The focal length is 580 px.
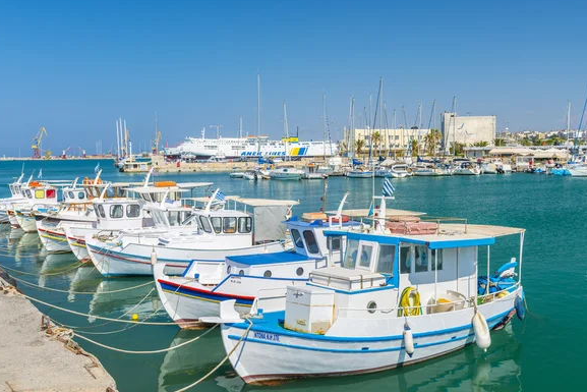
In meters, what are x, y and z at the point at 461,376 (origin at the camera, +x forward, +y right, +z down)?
(15.09, 4.38, 4.70)

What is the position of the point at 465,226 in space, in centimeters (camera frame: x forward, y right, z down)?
(1695, 503, 89)

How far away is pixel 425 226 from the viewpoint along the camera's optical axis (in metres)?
16.0

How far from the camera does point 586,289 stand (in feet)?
75.1

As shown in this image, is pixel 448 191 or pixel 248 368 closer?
pixel 248 368

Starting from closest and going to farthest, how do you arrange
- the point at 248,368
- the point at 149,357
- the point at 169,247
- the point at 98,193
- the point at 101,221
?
the point at 248,368, the point at 149,357, the point at 169,247, the point at 101,221, the point at 98,193

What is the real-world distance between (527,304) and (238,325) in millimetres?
12333

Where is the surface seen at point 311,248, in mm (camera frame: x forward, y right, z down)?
(19248, 609, 1760)

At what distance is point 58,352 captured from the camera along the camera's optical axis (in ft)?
41.6

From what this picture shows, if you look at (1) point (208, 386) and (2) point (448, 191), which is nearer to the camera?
(1) point (208, 386)

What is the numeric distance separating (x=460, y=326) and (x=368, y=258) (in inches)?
119

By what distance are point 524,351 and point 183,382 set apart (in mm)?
9669

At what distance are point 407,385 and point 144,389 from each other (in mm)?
6475

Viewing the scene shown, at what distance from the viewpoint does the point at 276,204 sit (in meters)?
24.5

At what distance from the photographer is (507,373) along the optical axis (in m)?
15.4

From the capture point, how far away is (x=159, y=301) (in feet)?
73.7

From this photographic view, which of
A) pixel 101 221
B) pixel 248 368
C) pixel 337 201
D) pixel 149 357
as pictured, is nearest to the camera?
pixel 248 368

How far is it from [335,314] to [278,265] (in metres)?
4.70

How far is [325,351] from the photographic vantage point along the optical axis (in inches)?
536

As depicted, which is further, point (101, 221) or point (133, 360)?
point (101, 221)

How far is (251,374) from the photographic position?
13.8m

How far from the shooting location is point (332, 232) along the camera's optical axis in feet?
54.8

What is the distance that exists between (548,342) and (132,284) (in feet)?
55.9
